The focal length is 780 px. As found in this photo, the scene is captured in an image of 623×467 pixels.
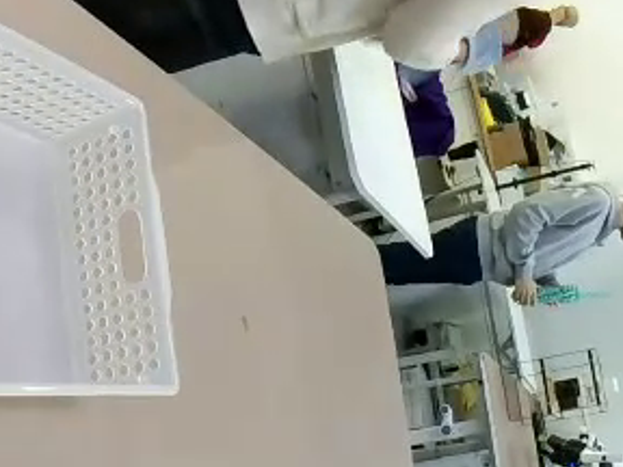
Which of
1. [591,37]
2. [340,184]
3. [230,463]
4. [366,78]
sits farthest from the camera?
[591,37]

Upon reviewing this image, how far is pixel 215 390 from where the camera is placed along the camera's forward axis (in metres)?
0.686

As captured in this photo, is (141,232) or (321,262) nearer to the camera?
(141,232)

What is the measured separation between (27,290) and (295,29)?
0.791m

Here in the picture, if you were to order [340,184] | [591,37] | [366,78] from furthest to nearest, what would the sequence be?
[591,37] → [366,78] → [340,184]

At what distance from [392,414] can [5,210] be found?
0.784 m

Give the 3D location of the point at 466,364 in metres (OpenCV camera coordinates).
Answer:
(0.851, 0.707, 4.195)

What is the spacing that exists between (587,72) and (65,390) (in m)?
4.259

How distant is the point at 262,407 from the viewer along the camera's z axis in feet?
2.492

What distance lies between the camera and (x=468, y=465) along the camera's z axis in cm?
315.7

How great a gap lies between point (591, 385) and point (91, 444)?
2.966 metres

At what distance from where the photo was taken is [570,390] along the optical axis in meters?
3.130

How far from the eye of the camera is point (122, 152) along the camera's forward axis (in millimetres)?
539

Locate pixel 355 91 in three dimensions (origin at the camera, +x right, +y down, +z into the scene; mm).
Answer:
(90, -288, 1571)

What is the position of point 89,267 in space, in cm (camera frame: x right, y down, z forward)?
(-15.5, 2.2, 53.2)

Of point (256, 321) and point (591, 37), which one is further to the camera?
point (591, 37)

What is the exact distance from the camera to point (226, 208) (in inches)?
31.42

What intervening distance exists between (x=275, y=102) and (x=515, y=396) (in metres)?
1.385

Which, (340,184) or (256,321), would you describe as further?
(340,184)

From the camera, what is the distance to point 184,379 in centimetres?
64.0

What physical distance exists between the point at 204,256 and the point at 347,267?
0.414 metres

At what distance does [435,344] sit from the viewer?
14.286 ft

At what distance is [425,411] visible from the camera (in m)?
3.708
